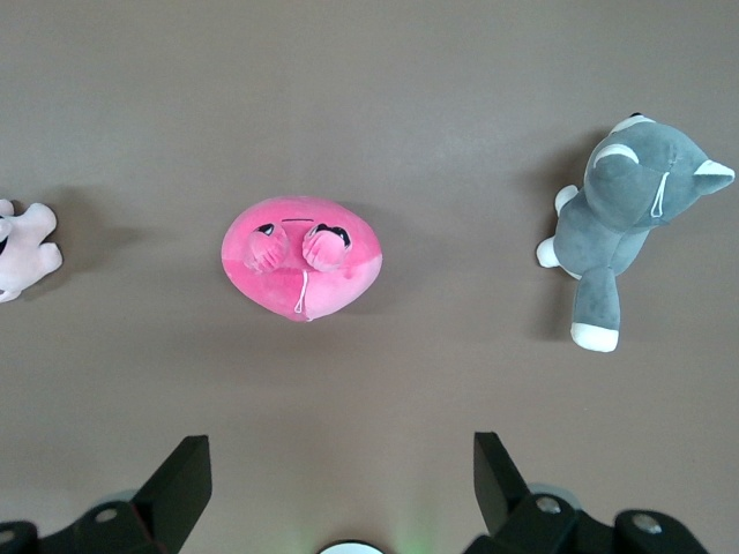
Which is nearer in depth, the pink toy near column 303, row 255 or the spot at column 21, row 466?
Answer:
pink toy near column 303, row 255
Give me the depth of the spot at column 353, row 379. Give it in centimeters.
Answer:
65.5
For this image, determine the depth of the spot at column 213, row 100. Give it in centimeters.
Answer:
58.8
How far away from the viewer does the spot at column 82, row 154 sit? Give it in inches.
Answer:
23.7
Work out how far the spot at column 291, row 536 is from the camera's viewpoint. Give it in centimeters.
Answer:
70.5
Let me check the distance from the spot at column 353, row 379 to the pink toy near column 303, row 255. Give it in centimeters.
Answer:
26.9
